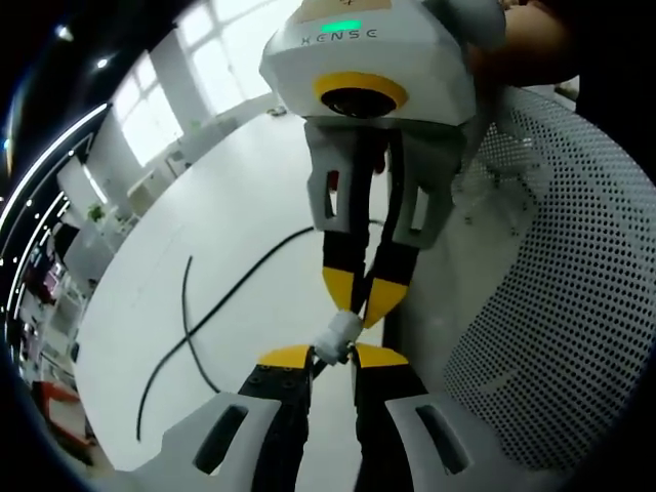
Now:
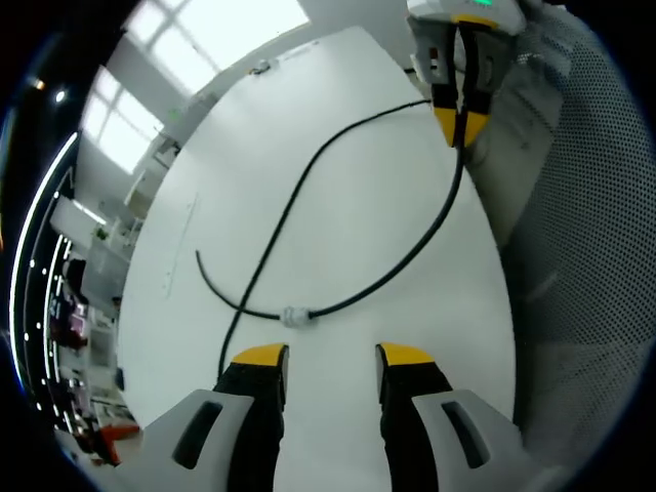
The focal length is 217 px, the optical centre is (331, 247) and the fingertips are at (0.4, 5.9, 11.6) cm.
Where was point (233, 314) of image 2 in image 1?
[181, 338]
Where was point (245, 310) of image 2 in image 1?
[188, 339]
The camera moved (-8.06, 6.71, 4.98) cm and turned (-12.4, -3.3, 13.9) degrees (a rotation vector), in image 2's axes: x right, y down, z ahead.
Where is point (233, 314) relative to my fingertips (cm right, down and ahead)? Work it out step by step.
Match in image 1: (181, 338)
Lens distortion: too large to triangulate
Depth: about 26.7 cm
Right of the camera: about -13.5 cm
Down from the camera: about 9.1 cm
Offset = (right, down, depth) - fingertips = (-13.5, 9.1, 26.7) - (0.4, 5.9, 11.6) = (-13.9, 3.2, 15.1) cm
Is that point where the fingertips would close? no
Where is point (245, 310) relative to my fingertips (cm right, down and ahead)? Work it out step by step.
Match in image 1: (188, 339)
Lens distortion: too large to triangulate
Depth: about 25.6 cm
Right of the camera: about -11.0 cm
Down from the camera: about 8.0 cm
Offset = (right, down, depth) - fingertips = (-11.0, 8.0, 25.6) - (0.4, 5.9, 11.6) = (-11.4, 2.1, 14.0) cm
Is that point where the fingertips would close? no
